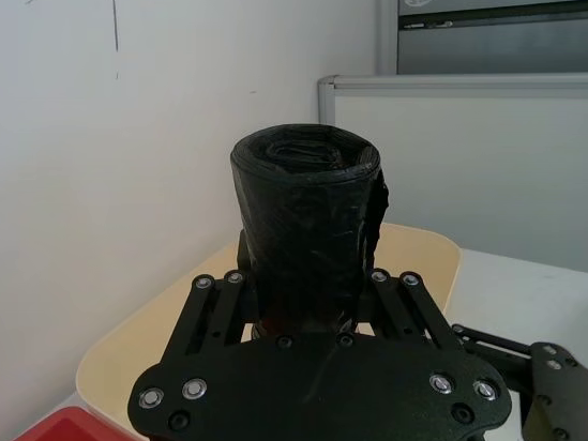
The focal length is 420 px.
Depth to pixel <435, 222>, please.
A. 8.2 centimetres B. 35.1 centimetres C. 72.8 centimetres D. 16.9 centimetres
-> C
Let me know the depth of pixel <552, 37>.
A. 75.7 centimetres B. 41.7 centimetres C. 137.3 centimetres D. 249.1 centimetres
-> A
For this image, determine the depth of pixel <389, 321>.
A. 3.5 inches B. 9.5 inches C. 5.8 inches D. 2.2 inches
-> C
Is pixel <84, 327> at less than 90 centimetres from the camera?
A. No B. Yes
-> B
